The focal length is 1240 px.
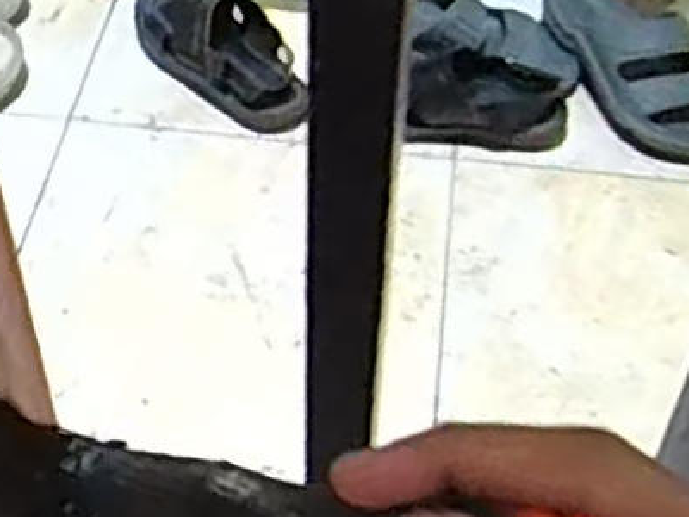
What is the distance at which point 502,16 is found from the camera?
4.681 feet

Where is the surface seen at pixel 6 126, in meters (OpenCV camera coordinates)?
(-0.353, -0.137, 1.304)

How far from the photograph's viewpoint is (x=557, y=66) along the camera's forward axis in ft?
4.481

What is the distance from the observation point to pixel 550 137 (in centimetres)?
133.9

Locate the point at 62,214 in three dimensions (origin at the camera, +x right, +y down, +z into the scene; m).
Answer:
(-0.275, -0.043, 1.219)

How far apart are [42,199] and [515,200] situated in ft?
1.556

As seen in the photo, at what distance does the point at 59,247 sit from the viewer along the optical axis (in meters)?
1.189

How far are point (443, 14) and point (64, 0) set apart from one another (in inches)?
17.40

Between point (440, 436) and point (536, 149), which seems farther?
point (536, 149)

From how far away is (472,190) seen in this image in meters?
1.276

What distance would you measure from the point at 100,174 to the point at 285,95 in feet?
0.703

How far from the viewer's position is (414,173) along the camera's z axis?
4.256 feet

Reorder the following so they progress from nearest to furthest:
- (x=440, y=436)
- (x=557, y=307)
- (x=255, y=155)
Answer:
(x=440, y=436) < (x=557, y=307) < (x=255, y=155)

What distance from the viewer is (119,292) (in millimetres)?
1151

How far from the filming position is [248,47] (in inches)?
53.95

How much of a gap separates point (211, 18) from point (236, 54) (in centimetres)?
5.7

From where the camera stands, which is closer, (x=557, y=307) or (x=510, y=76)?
(x=557, y=307)

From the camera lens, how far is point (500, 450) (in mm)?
224

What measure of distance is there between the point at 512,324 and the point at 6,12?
0.680m

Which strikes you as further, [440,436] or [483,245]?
[483,245]

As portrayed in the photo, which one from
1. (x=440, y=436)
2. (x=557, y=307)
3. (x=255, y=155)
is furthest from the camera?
(x=255, y=155)

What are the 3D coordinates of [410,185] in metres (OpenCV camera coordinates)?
(0.069, -0.076, 1.291)

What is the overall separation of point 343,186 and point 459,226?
0.422ft
